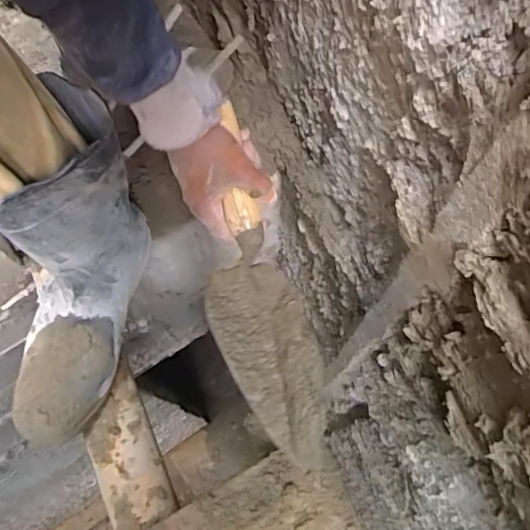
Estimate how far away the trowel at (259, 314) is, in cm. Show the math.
Edge pixels: (231, 192), (319, 469)
Physical size: about 25.7 cm
Apparent size = sqrt((319 - 231)^2 + (469 - 192)^2) = 291 px
Focal length: about 530 px
Depth = focal length * physical size / apparent size = 530 * 25.7 / 291 = 46.8 cm
